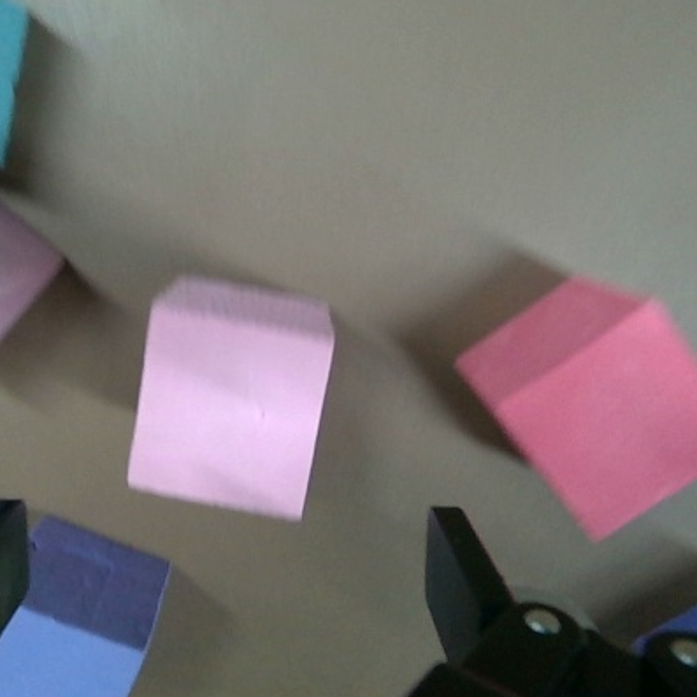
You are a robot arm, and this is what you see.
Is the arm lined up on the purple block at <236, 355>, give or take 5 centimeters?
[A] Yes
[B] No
A
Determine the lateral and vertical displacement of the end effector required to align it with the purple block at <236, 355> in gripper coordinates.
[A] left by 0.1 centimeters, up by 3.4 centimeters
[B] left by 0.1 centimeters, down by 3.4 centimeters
A
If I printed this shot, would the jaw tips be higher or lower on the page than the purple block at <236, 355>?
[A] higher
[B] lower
B
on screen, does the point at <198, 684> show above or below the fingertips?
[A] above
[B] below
B
